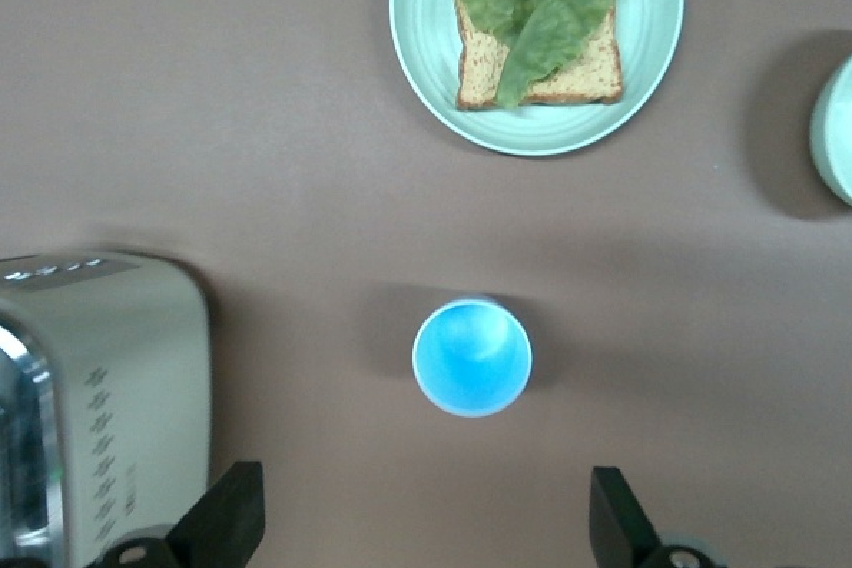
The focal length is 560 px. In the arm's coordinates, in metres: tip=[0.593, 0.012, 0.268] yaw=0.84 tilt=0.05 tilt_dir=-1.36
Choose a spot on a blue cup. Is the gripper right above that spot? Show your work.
Blue cup: pixel (473, 348)
Going straight down, the gripper lands at: (460, 322)
Error right in the image ~ 0.010 m
Error up in the image ~ -0.022 m
Image right, in the arm's axes = (cos(yaw), sin(yaw)) = (cos(0.84), sin(0.84)) = (0.667, 0.745)
Image up, in the arm's axes = (-sin(yaw), cos(yaw)) = (-0.745, 0.667)
Move = error right * image right + error up * image up = 0.010 * (0.667, 0.745) + (-0.022) * (-0.745, 0.667) = (0.023, -0.007) m
Goal = tip + move = (0.593, 0.012) + (0.023, -0.007) = (0.616, 0.005) m
Length of the move = sqrt(0.023**2 + (-0.007)**2) = 0.024 m
Lined up (within 0.02 m)? 0.024 >= 0.02, so no
